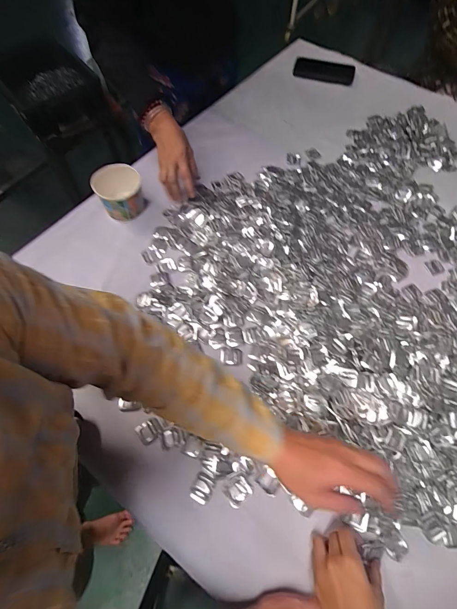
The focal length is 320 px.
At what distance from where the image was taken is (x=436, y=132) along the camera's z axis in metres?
0.777

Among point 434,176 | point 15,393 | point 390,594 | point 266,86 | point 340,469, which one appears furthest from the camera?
point 266,86

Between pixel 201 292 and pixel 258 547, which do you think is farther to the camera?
pixel 201 292

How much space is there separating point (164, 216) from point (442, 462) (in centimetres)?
64.2

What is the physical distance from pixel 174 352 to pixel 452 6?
118.7cm

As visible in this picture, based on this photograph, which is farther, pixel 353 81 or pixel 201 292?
pixel 353 81

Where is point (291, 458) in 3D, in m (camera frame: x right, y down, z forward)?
(0.069, 0.166, 0.347)

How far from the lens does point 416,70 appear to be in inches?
41.16

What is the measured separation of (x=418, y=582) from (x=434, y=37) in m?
1.283

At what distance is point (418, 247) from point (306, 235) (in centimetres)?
23.2

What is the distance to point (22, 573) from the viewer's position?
0.240 metres

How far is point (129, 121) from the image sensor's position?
1.050 metres

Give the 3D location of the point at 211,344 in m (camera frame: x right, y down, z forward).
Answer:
(-0.029, 0.070, 0.559)

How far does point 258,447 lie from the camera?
1.164 ft

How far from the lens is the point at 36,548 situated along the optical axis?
0.844 feet

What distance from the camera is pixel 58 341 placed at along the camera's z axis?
0.886ft

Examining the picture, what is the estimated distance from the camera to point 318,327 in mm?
561

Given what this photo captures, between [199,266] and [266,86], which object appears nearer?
[199,266]

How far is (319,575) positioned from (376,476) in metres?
0.170

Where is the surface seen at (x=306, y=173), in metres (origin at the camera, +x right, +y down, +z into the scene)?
(0.176, -0.297, 0.727)

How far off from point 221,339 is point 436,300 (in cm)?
41.4

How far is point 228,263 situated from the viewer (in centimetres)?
60.9

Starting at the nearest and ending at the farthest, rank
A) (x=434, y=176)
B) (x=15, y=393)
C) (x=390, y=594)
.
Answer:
(x=15, y=393) < (x=390, y=594) < (x=434, y=176)
